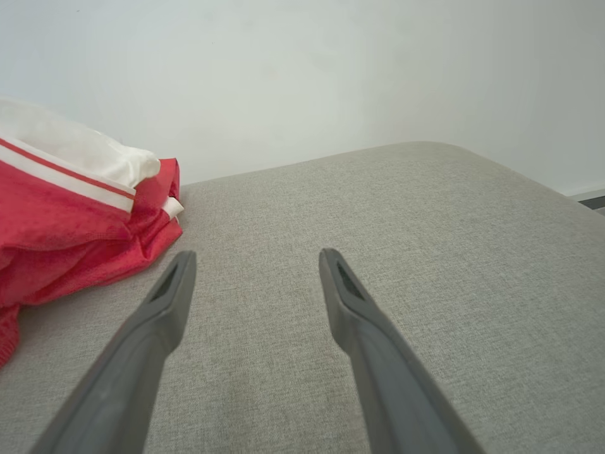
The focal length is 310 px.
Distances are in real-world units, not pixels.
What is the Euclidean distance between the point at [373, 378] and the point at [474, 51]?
About 0.676 m.
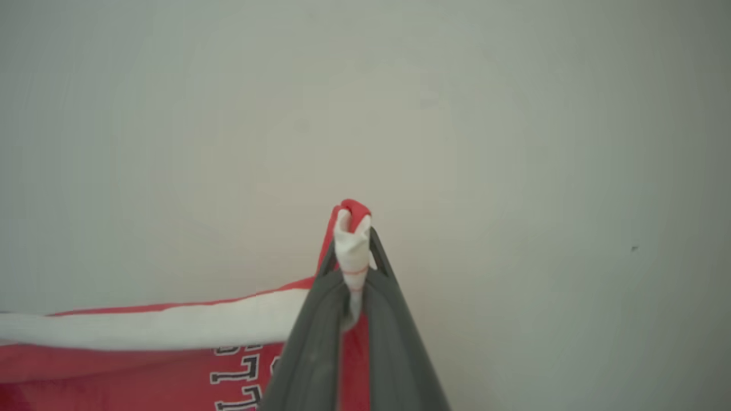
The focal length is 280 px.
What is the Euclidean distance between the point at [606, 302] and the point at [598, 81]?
About 0.218 m.
